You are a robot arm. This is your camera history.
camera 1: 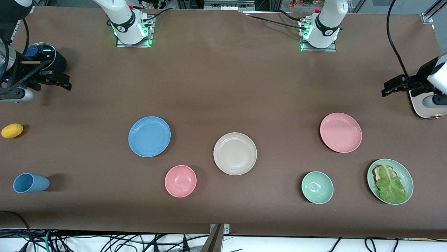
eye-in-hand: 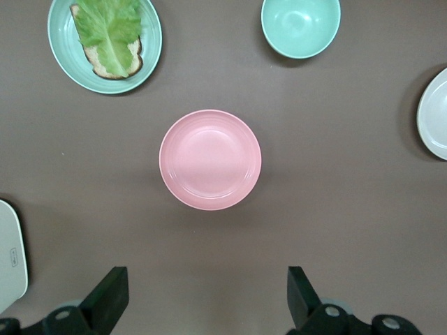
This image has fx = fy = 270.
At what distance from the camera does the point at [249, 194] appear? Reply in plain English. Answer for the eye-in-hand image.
About 570 millimetres from the camera.
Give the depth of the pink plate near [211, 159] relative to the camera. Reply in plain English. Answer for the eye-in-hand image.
About 550 millimetres from the camera.
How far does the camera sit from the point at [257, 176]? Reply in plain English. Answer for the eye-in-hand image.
About 533 millimetres.
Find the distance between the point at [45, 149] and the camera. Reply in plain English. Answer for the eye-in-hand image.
541 millimetres or so.
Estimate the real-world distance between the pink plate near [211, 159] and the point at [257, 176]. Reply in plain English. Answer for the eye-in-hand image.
Close to 101 millimetres.
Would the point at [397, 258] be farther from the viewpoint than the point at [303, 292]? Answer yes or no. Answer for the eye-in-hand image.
yes
